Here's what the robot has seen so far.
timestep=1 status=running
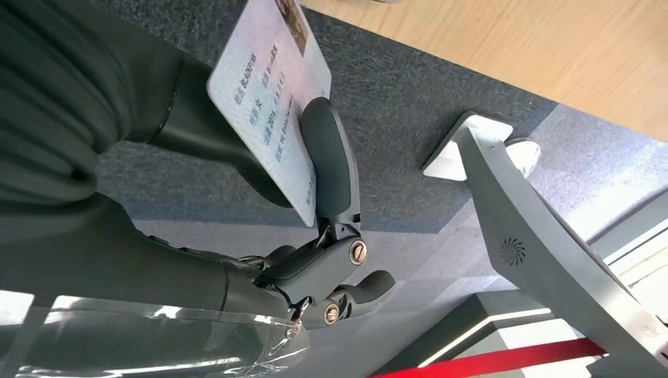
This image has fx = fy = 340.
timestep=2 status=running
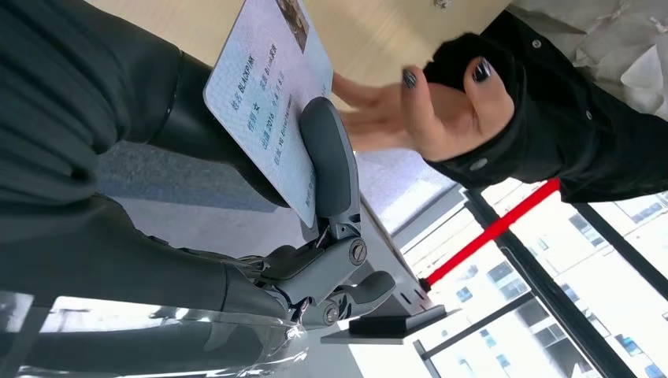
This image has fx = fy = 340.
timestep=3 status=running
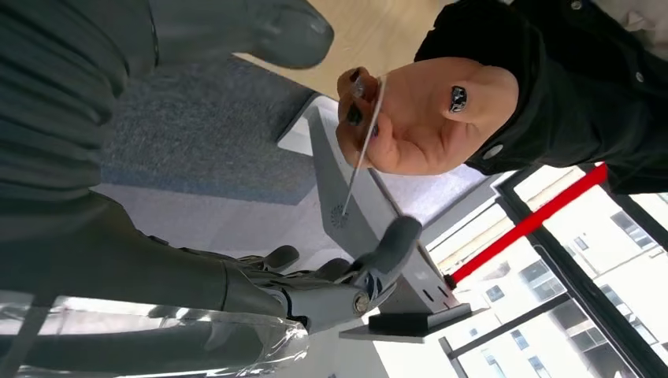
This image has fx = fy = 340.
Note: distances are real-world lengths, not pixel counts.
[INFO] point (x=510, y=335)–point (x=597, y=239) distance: 113 centimetres.
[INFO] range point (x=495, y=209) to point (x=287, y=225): 222 centimetres.
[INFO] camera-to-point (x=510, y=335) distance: 308 centimetres.
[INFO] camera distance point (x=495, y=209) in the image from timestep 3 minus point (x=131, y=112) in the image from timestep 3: 221 centimetres.
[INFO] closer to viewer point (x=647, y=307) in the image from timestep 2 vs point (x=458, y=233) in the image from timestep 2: Point (x=647, y=307) in the image from timestep 2.
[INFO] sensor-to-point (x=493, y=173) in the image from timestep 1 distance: 120 centimetres.
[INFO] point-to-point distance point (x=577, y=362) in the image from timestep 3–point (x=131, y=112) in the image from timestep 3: 350 centimetres.
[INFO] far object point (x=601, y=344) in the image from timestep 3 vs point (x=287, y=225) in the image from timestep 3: Point (x=601, y=344) in the image from timestep 3.
